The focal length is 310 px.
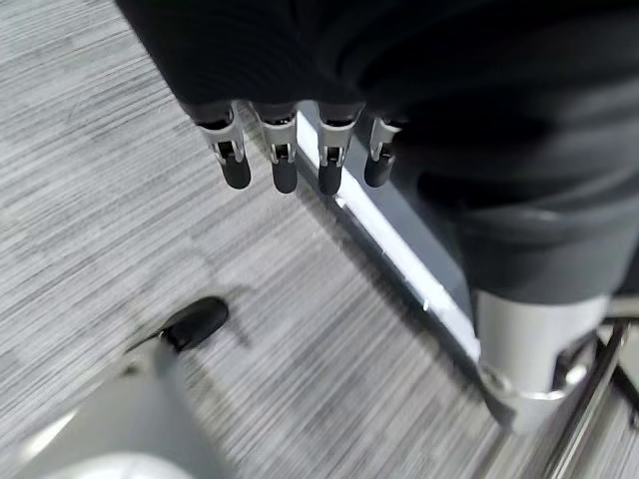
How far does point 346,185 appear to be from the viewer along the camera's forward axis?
545mm

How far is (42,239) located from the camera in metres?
0.51

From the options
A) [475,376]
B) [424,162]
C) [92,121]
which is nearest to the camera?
[424,162]

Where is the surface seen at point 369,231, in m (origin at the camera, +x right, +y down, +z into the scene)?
(0.075, -0.046, 0.546)

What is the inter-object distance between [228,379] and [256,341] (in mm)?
80

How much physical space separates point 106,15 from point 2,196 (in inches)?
15.59

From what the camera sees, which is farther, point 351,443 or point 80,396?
point 351,443

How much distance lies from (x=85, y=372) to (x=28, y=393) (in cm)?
7.7

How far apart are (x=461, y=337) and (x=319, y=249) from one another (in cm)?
32.3

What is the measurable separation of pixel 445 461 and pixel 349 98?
2.677 ft

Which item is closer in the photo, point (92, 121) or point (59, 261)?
point (59, 261)

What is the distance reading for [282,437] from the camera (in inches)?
22.87

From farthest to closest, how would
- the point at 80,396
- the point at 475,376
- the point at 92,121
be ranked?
1. the point at 475,376
2. the point at 92,121
3. the point at 80,396

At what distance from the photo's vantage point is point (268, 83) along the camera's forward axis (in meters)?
0.08

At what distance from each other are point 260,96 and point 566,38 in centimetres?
7.3

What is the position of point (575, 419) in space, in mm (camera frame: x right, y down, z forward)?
(484, 317, 610)

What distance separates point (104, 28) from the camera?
59.7 centimetres

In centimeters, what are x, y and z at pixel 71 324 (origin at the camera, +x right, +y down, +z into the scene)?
(-41.0, 10.8, 50.3)

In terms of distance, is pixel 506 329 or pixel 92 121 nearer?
pixel 506 329

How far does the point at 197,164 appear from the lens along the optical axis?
61.2cm

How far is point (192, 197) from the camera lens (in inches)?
23.56

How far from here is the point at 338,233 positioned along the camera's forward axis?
69.2 cm

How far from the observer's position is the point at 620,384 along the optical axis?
2.917ft
